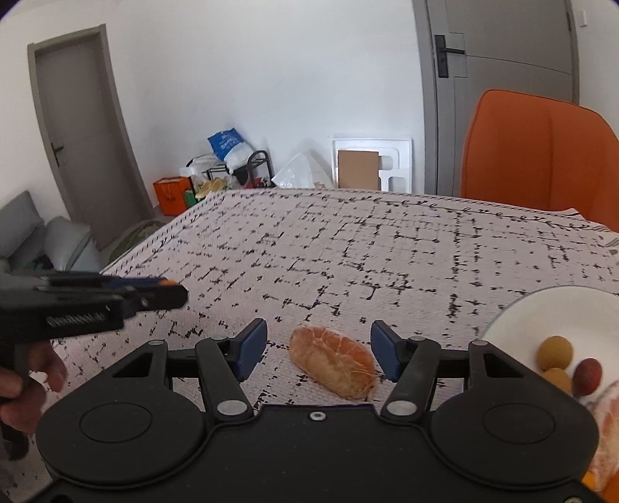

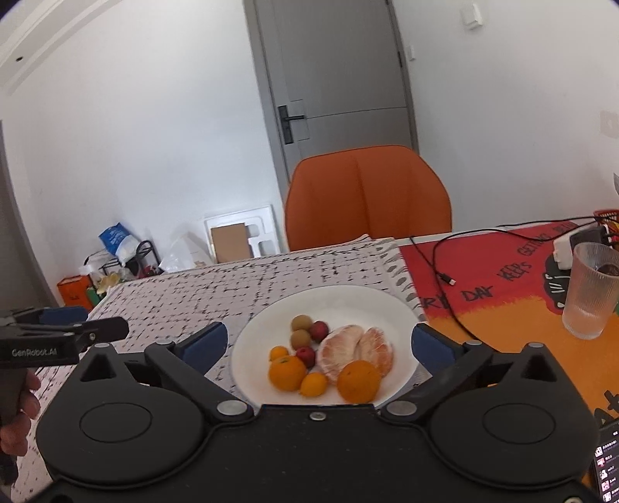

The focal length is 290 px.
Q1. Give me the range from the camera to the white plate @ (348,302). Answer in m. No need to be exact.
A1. 0.4 m

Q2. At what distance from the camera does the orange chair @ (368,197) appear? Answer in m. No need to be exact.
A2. 0.8 m

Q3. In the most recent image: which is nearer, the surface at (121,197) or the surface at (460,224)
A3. the surface at (460,224)

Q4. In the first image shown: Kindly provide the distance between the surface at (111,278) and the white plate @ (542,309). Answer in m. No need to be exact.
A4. 0.3 m

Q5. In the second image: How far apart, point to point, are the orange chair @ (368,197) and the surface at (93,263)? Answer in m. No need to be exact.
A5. 2.1 m

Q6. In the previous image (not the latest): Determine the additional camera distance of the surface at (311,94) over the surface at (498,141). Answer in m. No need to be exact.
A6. 1.0 m

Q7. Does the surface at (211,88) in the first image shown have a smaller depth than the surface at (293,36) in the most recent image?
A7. no

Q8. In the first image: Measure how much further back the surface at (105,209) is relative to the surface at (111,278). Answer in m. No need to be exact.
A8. 1.8 m

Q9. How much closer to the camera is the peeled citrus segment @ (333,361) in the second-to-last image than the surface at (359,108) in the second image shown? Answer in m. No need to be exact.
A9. 1.3 m

